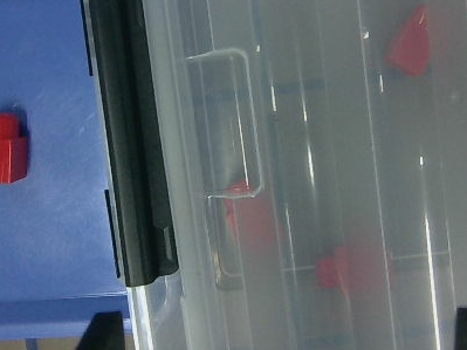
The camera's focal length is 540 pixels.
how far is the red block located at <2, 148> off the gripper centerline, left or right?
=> Looks like 21.5cm left.
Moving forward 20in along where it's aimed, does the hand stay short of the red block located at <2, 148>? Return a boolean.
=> false
